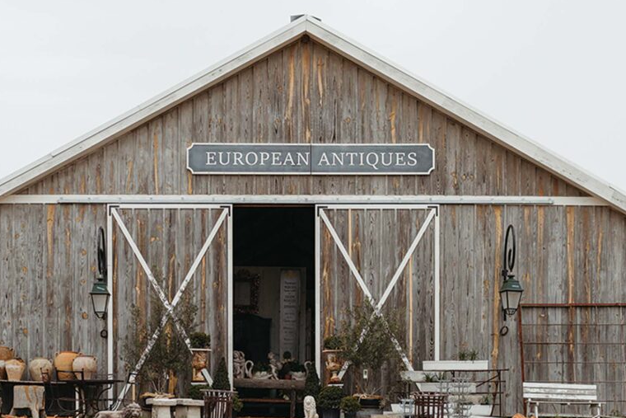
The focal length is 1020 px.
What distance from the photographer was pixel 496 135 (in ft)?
51.5

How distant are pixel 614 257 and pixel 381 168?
3.87m

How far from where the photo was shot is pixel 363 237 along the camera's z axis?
52.5 feet

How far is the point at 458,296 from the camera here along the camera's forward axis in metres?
15.9

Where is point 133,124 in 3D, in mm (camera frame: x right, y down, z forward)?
(-2758, -1306, 15738)

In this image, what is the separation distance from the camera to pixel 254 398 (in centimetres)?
1797

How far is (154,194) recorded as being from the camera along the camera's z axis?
15.9 metres

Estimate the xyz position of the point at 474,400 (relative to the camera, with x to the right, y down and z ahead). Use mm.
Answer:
(2425, 2862, 15234)

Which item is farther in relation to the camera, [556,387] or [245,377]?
[245,377]

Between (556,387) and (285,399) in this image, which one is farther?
(285,399)

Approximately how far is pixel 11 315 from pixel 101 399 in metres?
1.94

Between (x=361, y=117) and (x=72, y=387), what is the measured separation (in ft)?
19.9

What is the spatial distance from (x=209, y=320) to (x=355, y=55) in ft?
15.4

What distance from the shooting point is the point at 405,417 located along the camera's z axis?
45.1 feet

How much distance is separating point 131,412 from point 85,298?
161 inches

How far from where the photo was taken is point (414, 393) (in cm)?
1293

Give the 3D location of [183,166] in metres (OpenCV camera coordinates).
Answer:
(-2.03, -0.66, 15.95)

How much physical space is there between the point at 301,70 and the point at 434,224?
3206mm

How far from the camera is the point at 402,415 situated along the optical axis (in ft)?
45.2

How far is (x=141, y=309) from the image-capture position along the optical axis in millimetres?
15767
